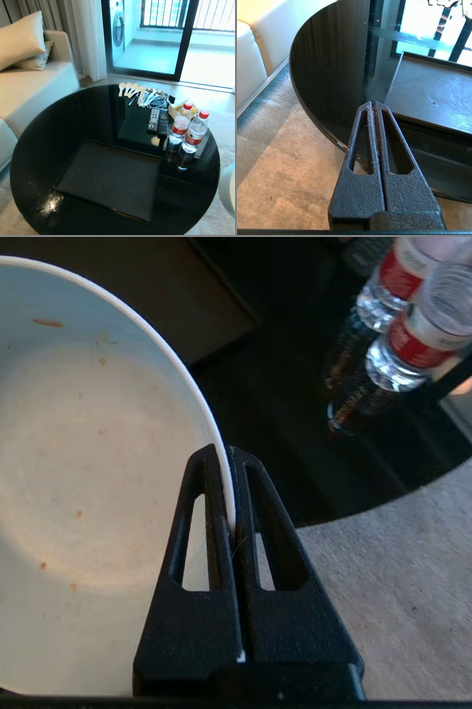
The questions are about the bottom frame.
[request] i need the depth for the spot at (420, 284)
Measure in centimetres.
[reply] Roughly 40.6 centimetres.
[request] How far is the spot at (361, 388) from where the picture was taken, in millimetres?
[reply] It's 473 millimetres away.
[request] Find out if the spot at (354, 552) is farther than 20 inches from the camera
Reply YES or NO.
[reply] YES
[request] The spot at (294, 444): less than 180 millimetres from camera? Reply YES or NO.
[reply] NO
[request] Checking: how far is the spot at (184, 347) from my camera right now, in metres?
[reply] The camera is 0.454 metres from the spot at (184, 347).
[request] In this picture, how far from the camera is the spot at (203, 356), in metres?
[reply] Looks like 0.456 metres.
